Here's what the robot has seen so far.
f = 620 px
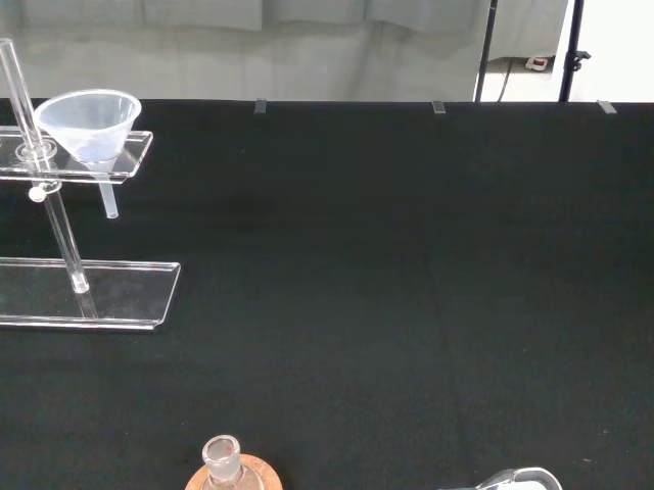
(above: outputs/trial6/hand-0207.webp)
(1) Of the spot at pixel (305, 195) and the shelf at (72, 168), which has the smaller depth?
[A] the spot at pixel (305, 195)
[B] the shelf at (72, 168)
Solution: B
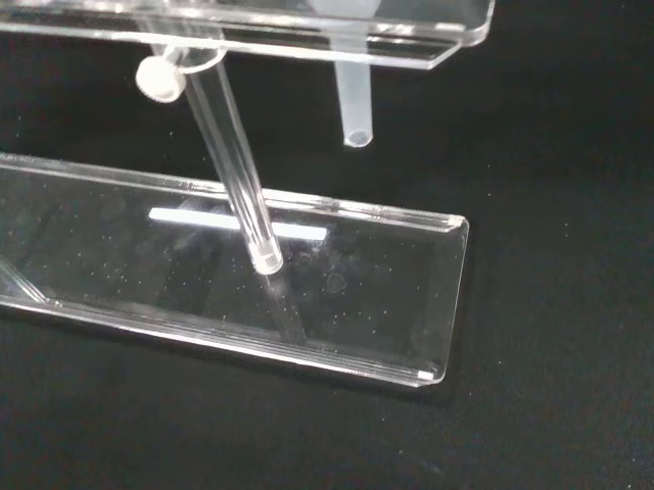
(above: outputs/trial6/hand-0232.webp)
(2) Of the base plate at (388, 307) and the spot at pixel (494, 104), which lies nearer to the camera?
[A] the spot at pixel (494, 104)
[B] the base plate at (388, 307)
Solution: B
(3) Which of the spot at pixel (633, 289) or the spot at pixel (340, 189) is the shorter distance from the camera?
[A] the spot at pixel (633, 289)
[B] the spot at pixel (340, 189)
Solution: A
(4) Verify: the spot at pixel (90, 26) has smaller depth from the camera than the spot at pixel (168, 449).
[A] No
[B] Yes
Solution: B
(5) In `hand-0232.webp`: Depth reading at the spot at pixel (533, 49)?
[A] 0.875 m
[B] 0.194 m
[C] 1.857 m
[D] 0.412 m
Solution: D
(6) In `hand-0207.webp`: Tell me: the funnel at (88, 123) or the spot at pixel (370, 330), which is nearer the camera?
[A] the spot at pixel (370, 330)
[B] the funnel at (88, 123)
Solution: B
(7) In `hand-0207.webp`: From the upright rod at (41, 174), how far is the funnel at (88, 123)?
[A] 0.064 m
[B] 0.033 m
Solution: A
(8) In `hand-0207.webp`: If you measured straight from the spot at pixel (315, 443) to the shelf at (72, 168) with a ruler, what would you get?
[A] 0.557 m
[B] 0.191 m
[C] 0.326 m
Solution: C
